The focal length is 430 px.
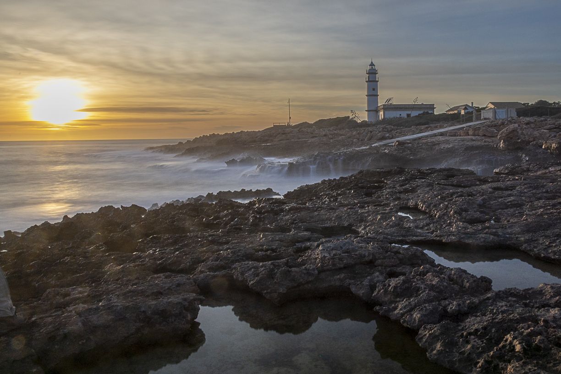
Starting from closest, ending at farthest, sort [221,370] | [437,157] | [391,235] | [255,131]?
[221,370]
[391,235]
[437,157]
[255,131]

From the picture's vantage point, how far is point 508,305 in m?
3.79

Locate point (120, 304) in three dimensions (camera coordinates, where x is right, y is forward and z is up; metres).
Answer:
(-1.50, 4.05, -1.10)

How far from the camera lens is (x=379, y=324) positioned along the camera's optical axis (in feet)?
13.6

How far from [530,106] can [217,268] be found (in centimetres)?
4339

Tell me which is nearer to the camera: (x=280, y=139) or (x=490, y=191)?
(x=490, y=191)

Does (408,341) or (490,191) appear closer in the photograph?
(408,341)

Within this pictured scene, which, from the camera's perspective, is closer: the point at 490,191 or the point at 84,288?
the point at 84,288

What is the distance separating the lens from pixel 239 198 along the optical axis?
483 inches

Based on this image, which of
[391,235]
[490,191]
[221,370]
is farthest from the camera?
[490,191]

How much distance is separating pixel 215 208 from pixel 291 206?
150 cm

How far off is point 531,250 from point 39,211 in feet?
50.8

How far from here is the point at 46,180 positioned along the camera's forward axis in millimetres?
27562

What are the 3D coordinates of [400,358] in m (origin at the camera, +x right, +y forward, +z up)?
(1.00, 3.60, -1.43)

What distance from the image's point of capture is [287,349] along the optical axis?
383cm

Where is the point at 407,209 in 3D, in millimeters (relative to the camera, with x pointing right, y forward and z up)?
(2417, 8234, -433)

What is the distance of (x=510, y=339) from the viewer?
3293 mm

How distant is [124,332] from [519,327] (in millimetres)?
3309

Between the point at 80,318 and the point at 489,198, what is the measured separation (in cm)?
696

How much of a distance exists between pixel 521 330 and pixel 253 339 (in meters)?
2.25

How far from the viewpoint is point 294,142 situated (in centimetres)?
3119

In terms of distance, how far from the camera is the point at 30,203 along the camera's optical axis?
58.9 ft

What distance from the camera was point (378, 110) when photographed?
55031 mm
